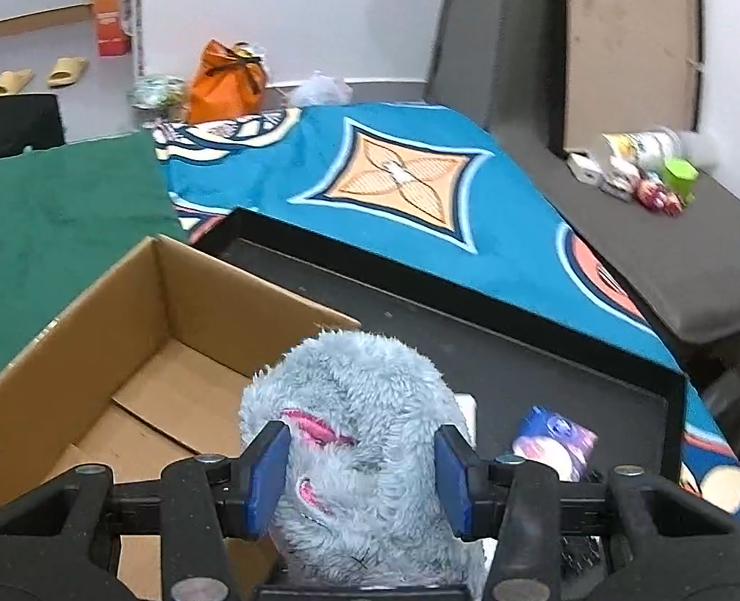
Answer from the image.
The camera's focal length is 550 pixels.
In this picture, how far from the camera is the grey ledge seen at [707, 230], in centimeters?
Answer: approximately 67.9 cm
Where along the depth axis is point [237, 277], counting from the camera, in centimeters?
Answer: approximately 31.6 cm
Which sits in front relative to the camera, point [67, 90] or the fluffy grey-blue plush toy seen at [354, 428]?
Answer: the fluffy grey-blue plush toy seen at [354, 428]
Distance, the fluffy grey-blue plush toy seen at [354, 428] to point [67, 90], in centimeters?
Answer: approximately 196.1 cm
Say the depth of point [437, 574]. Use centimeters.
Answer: approximately 12.2 cm
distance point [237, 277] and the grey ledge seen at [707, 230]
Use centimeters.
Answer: approximately 67.7 cm
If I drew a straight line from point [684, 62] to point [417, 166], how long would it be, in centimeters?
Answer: approximately 60.9 cm
